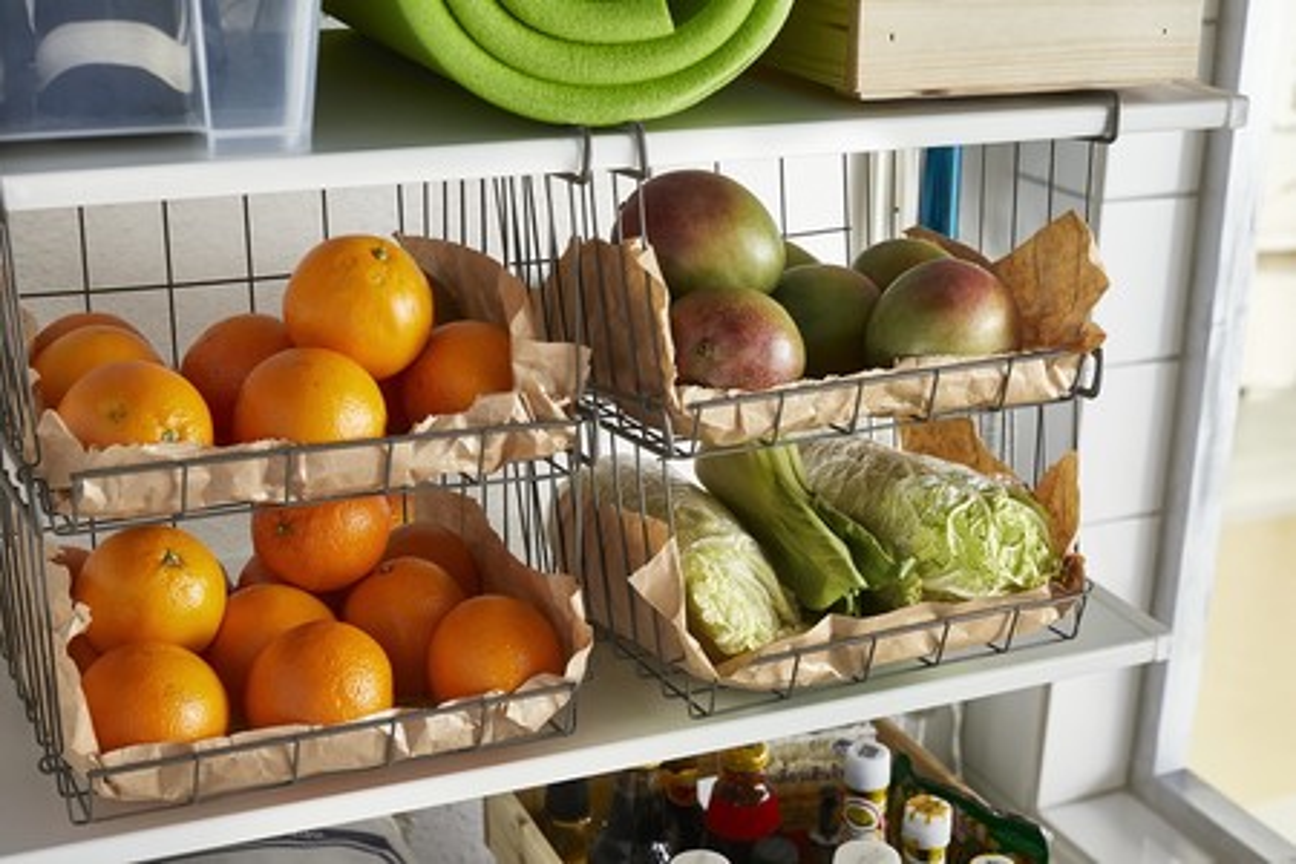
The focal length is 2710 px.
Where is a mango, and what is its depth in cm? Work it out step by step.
Pixel: (943, 315)
Edge pixels: (868, 326), (1015, 303)
Span in pixels = √((1015 − 868)² + (326 − 303)²) = 149 px
Actual span ≈ 8.6 cm
Depth = focal length × actual span ÷ span in pixels = 2710 × 8.6 ÷ 149 = 156.4 cm
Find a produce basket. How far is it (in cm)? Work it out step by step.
Pixel: (830, 401)
Edge pixels: (594, 361), (1101, 338)
Span in pixels = √((1101 − 594)² + (361 − 338)²) = 508 px
Actual span ≈ 29.1 cm
Depth = focal length × actual span ÷ span in pixels = 2710 × 29.1 ÷ 508 = 155.2 cm
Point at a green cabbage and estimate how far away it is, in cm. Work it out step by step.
Pixel: (937, 516)
Edge pixels: (802, 450), (1058, 574)
Span in pixels = √((1058 − 802)² + (574 − 450)²) = 284 px
Actual span ≈ 17.1 cm
Depth = focal length × actual span ÷ span in pixels = 2710 × 17.1 ÷ 284 = 163.2 cm
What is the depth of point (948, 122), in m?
1.507
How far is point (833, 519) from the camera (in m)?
1.634
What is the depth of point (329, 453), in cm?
142.6
